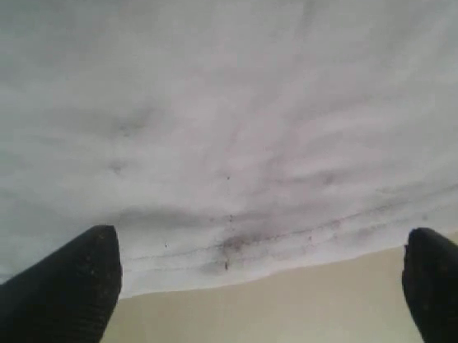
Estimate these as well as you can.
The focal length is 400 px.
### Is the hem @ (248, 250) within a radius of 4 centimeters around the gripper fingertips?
No

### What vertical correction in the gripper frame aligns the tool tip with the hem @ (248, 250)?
4.1 centimeters down

